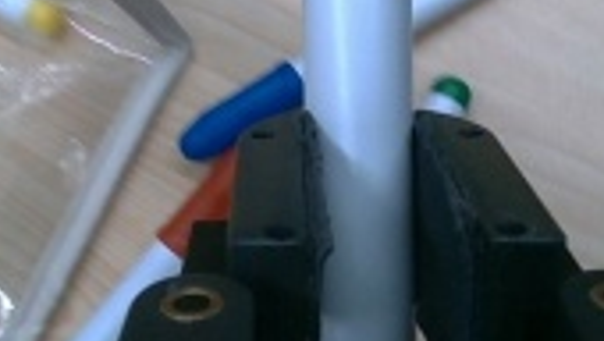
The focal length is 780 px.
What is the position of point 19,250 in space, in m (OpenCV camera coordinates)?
(-0.098, 0.027, 0.268)

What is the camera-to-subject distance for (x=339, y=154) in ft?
0.36

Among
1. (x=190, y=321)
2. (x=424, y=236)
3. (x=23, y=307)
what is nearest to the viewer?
(x=190, y=321)

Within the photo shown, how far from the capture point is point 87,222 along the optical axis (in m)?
0.26

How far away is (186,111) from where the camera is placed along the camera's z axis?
276 millimetres

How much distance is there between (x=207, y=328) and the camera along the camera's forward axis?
0.07 meters

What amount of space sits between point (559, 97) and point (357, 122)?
0.594 feet

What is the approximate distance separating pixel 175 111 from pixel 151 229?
0.140 feet

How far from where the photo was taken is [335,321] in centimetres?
10.4

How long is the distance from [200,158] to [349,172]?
0.16m

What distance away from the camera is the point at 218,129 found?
0.850 ft

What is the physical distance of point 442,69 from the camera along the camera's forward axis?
10.77 inches

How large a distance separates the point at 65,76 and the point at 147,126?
37mm

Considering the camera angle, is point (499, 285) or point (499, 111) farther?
point (499, 111)

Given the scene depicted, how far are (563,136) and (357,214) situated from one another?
180 mm

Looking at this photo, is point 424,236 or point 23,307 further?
point 23,307

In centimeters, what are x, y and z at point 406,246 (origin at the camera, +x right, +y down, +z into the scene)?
(1.5, 1.0, 10.8)

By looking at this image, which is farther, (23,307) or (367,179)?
(23,307)

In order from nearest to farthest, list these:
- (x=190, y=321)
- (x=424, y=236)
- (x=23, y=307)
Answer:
(x=190, y=321)
(x=424, y=236)
(x=23, y=307)

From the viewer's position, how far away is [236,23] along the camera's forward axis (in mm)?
282

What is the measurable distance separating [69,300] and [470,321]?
21.1cm

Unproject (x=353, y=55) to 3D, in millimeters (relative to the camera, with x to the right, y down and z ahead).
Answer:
(8, -17, 112)

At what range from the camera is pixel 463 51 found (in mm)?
275
